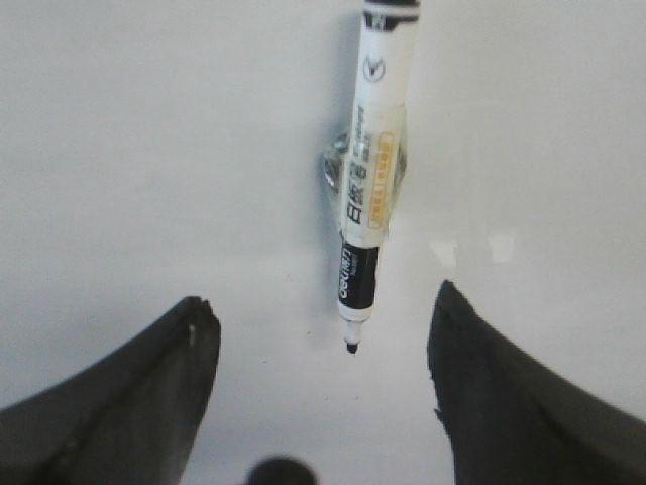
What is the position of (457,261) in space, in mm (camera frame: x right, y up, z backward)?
(58, -18, -215)

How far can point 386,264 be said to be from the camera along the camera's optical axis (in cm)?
21.3

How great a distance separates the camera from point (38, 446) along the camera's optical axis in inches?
2.44

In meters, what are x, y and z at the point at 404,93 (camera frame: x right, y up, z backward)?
(0.025, 0.039, -0.152)

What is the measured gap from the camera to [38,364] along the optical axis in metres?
0.23

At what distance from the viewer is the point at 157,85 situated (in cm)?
16.1

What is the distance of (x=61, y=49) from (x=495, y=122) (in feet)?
0.48

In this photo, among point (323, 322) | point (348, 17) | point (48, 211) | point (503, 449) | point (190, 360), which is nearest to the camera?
point (503, 449)

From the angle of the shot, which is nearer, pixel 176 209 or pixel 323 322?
pixel 176 209

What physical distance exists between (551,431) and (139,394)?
0.205 ft

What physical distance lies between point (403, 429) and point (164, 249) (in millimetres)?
172

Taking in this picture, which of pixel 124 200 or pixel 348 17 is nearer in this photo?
pixel 348 17

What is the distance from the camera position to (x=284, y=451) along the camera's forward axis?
11.05 inches

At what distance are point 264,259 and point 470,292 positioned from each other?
0.312ft

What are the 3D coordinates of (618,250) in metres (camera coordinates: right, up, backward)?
(0.129, -0.013, -0.219)

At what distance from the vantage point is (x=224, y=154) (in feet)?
0.58

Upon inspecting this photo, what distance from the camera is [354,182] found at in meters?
0.17

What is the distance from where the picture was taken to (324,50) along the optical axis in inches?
6.28

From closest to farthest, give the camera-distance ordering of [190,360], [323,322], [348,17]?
1. [190,360]
2. [348,17]
3. [323,322]

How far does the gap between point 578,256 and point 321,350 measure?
0.12m

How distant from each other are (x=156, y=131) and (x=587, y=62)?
14.8 centimetres

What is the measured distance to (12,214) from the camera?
0.18m
